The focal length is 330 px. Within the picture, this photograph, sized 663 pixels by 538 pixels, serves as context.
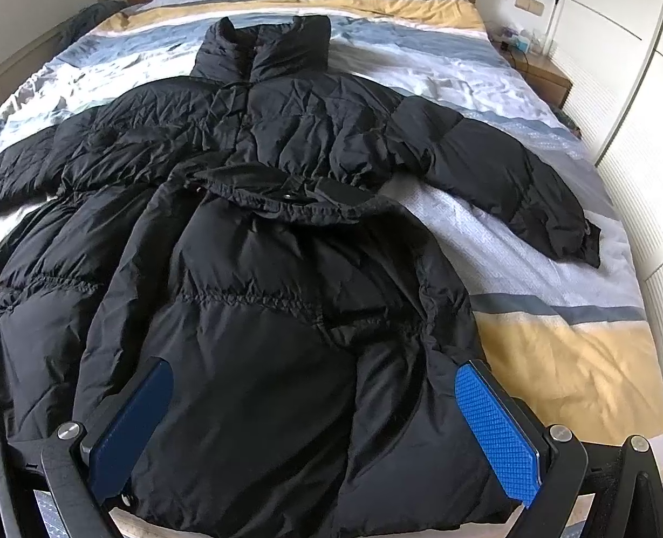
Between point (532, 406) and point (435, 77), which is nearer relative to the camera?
point (532, 406)

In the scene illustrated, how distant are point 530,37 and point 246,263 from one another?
1889 mm

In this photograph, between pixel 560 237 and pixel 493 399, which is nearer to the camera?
pixel 493 399

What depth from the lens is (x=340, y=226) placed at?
0.309 metres

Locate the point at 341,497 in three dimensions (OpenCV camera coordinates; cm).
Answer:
(0.8, 15.0, 18.2)

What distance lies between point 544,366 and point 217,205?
0.368m

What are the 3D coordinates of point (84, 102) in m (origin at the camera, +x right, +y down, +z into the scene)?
(-0.590, -0.403, 0.564)

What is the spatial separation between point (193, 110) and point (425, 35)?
0.838 metres

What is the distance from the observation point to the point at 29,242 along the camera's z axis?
269 millimetres

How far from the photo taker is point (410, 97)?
465 millimetres

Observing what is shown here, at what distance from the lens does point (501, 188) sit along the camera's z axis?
1.207 ft

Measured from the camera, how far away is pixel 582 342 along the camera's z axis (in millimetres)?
306

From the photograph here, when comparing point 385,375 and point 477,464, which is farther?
point 385,375

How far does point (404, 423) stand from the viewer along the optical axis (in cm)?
21.9

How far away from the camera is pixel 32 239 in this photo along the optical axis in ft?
0.893

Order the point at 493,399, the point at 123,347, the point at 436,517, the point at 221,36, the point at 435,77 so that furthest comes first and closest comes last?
the point at 435,77, the point at 221,36, the point at 123,347, the point at 436,517, the point at 493,399

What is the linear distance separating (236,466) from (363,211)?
0.704ft

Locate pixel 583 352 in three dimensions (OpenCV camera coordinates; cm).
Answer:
(29.7, 9.8, 29.8)

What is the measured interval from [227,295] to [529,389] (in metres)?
0.293

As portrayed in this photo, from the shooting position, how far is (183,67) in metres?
0.629

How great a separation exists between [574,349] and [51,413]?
0.510m

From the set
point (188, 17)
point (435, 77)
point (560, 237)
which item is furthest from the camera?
point (188, 17)

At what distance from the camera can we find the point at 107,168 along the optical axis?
33.4cm
